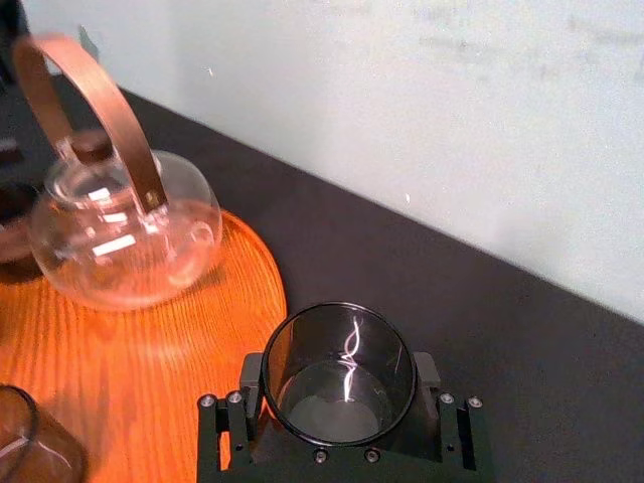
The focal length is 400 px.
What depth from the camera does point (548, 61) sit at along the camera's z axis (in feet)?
0.83

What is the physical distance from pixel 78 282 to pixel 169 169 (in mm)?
107

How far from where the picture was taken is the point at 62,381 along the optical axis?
27.2 cm

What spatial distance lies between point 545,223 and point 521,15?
0.503 ft

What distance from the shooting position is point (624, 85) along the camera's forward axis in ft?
0.77

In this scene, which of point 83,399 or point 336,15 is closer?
point 83,399

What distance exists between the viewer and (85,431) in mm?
247

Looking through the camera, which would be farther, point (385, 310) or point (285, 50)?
point (285, 50)

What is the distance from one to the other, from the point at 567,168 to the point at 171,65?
0.50 m

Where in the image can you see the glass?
(340, 370)

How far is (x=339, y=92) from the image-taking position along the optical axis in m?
0.38

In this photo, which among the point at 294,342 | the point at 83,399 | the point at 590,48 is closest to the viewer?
the point at 294,342

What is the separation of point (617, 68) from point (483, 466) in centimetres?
23.9

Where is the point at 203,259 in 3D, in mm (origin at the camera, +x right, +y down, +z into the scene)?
(-90, 9, 295)

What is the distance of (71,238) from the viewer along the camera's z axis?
275 millimetres

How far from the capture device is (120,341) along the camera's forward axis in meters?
0.29

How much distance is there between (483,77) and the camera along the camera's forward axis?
285mm

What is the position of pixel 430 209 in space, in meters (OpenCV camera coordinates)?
(0.102, -0.036, 0.382)
